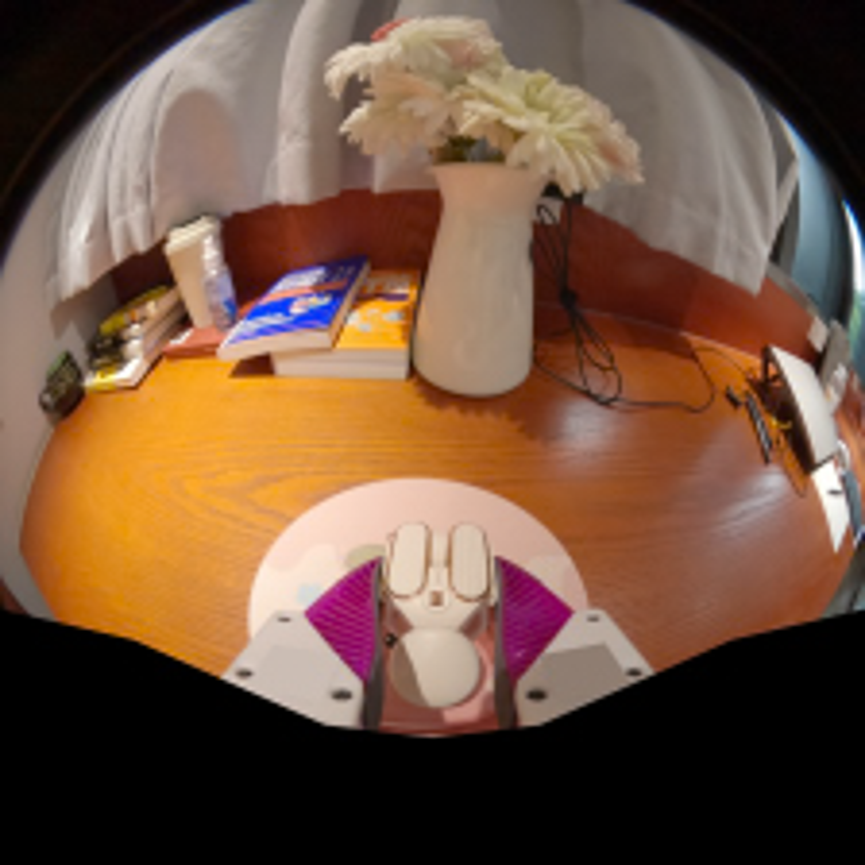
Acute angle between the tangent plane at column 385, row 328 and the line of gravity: 88 deg
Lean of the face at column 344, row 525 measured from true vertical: 89 deg
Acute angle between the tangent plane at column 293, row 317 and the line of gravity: 83 deg
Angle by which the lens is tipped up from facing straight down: 42 deg
